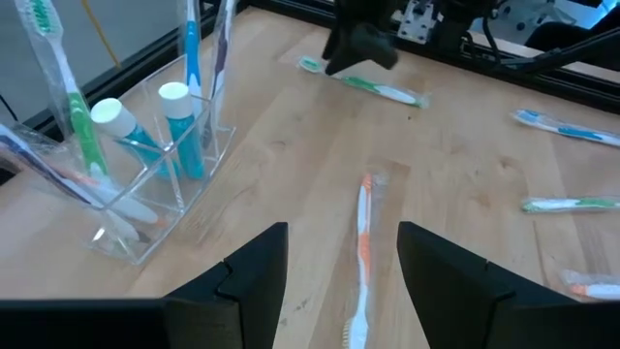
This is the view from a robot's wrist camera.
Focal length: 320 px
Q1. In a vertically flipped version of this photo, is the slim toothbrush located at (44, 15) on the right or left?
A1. left

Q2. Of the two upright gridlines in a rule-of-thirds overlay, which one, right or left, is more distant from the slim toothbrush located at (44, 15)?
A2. right

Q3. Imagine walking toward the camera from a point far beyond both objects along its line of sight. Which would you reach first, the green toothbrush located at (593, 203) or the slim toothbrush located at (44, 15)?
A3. the green toothbrush

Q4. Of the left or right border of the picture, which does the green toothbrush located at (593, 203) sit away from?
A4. left

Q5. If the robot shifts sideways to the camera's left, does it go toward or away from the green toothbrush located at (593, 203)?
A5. away from

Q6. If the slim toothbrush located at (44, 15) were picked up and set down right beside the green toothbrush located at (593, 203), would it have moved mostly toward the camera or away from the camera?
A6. away from the camera

